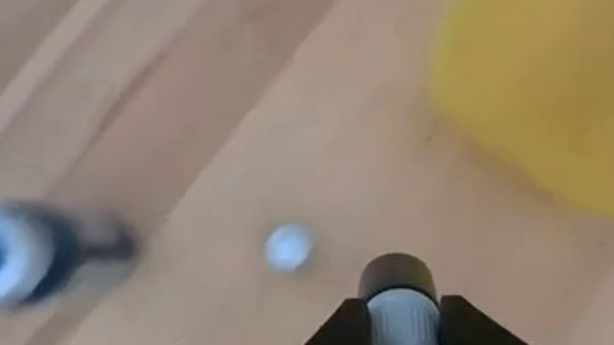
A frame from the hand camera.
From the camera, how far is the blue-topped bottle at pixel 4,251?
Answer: 6.6 in.
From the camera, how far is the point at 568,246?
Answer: 10.2 in.
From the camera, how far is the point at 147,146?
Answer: 10.1 in.
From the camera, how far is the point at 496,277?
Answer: 10.1 in.
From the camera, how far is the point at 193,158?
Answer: 10.1 in.
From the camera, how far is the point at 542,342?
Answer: 9.9 in.
